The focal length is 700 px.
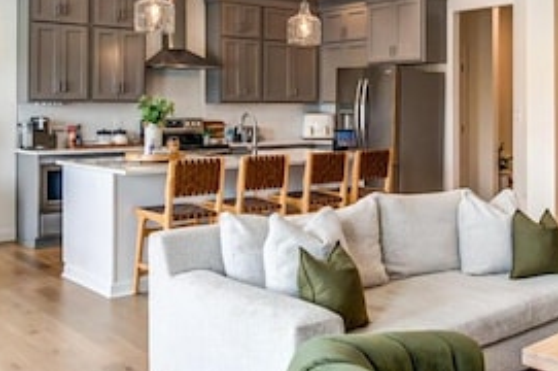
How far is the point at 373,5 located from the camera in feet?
25.0

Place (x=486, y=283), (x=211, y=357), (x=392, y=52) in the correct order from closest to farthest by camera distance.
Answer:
(x=211, y=357), (x=486, y=283), (x=392, y=52)

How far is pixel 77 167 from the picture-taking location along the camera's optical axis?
5464 mm

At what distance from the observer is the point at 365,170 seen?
18.4 feet

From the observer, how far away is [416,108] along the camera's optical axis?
724cm

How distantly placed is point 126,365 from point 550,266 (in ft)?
7.34

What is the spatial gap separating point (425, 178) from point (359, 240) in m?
4.05

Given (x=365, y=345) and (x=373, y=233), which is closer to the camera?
(x=365, y=345)

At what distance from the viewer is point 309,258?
293 cm

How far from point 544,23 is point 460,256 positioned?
2.81 metres

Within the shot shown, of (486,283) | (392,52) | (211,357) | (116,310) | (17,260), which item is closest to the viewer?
(211,357)

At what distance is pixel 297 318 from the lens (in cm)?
264

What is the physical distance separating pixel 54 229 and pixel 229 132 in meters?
2.29

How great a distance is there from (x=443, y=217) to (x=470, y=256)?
0.26 m

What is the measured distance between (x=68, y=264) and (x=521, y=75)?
400 cm

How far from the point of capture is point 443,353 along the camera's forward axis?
6.64 ft

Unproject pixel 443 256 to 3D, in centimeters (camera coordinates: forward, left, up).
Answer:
(387, -91, -38)

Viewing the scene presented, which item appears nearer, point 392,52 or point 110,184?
point 110,184

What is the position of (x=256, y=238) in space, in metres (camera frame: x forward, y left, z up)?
(3.27, 0.09, -0.23)

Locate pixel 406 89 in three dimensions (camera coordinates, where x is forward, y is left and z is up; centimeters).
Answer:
(713, -133, 99)

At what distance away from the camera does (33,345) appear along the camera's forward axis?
4.12 m

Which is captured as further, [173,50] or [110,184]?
[173,50]

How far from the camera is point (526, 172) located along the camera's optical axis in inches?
234
